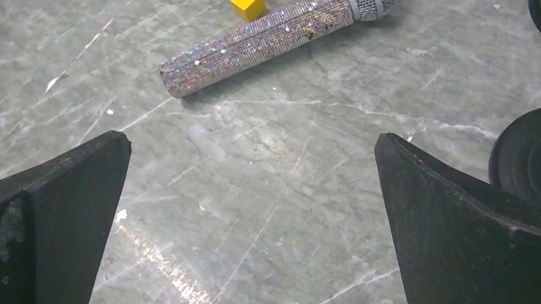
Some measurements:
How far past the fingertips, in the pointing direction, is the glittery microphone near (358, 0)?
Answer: 22.3 cm
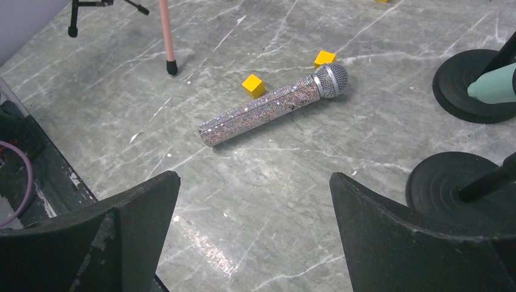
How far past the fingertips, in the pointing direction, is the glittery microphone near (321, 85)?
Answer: 22.0 cm
